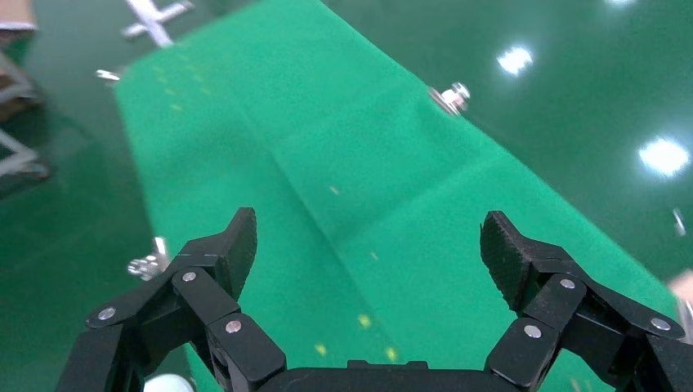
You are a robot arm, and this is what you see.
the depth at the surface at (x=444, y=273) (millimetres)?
376 mm.
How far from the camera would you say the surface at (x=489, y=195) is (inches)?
16.3 in.
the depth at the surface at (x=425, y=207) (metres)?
0.416 m.
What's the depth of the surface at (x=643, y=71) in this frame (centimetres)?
48.2 cm.
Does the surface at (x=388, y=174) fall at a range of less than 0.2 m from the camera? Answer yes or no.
No.
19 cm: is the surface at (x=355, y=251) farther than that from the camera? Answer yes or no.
Yes.
